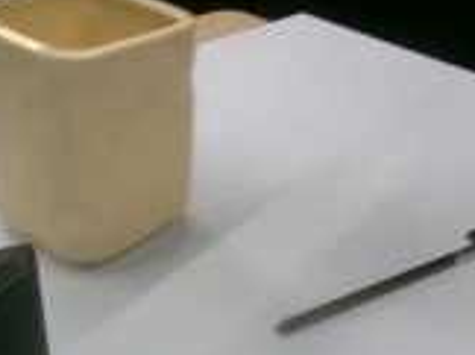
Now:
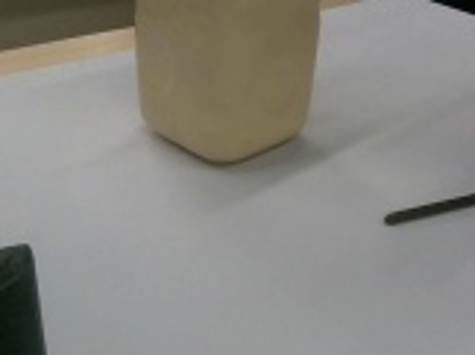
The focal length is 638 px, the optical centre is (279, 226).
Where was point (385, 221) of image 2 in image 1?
[278, 330]
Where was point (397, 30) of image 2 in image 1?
[295, 63]
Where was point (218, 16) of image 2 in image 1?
[64, 110]
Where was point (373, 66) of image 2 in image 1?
[269, 111]
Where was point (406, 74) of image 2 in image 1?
[304, 121]
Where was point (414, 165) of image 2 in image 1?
[312, 246]
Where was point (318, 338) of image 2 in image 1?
out of view
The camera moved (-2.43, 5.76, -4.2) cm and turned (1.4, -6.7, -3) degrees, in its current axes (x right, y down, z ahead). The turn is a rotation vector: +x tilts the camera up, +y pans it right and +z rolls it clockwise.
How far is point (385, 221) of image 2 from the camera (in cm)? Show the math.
In image 1: (278, 330)
Lens distortion: small
With the camera's turn undone = (278, 330) rotated by (-1.4, 6.7, 3) degrees = (347, 349)
Shift in y = 349 - 221 = 128 px
Pixels from centre = 349 - 226 = 123 px
Depth = (focal length * move down - pixels from centre * move ahead) / shift = (638 * 5.76 - 123 * (-4.2)) / 128 = (3674.88 - (-516.6)) / 128 = 4191.48 / 128 = 32.7 cm
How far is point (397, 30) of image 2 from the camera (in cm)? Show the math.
In image 1: (295, 63)
Lens distortion: small
With the camera's turn undone = (295, 63) rotated by (-1.4, 6.7, 3) degrees = (378, 81)
Shift in y = 81 - 30 = 51 px
Pixels from centre = 81 - 226 = -145 px
Depth = (focal length * move down - pixels from centre * move ahead) / shift = (638 * 5.76 - (-145) * (-4.2)) / 51 = (3674.88 - 609) / 51 = 3065.88 / 51 = 60.1 cm
